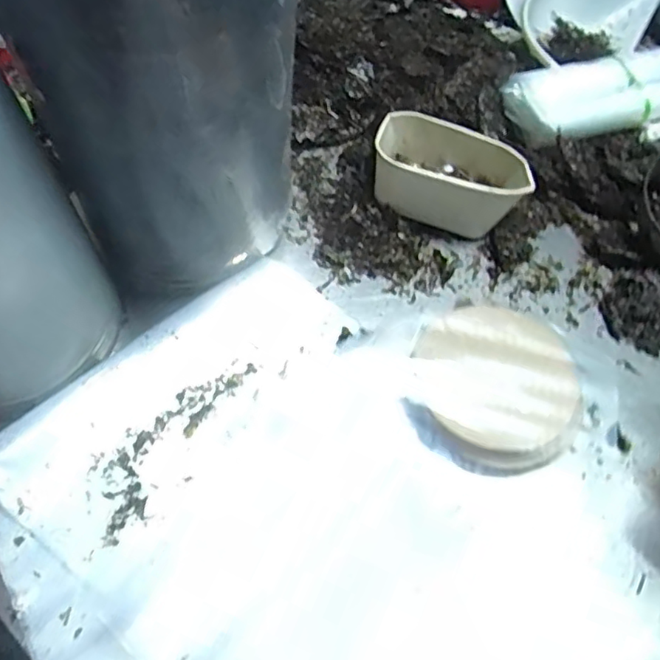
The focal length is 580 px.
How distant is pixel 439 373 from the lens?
55.6 cm

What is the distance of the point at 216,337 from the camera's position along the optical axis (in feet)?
2.002

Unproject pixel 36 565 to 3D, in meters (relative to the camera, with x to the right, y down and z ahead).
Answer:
(-0.253, 0.203, 0.501)

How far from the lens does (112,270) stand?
64.3 cm

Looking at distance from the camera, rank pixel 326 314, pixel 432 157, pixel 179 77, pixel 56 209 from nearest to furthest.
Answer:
pixel 179 77
pixel 56 209
pixel 326 314
pixel 432 157

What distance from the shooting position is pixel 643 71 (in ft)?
2.368

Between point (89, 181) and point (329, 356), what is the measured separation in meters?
0.282

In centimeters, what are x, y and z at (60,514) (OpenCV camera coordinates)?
(-24.1, 16.5, 52.1)

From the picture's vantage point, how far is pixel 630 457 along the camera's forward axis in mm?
563

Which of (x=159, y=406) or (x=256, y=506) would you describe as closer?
(x=256, y=506)

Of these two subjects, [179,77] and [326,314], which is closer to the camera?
[179,77]

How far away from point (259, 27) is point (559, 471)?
45.9 centimetres

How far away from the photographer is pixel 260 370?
60.3cm

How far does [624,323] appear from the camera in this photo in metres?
0.624

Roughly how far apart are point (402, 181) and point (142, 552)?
0.460 meters

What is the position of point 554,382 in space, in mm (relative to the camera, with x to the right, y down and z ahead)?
(216, 51, 558)

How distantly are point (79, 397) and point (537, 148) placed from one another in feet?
1.976

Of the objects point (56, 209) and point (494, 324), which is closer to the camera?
point (56, 209)

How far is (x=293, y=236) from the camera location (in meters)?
0.700

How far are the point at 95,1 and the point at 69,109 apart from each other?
120 millimetres

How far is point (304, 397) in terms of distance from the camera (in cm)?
58.2

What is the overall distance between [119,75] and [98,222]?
9.19 inches

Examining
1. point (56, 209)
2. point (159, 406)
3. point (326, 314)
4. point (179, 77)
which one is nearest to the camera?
point (179, 77)
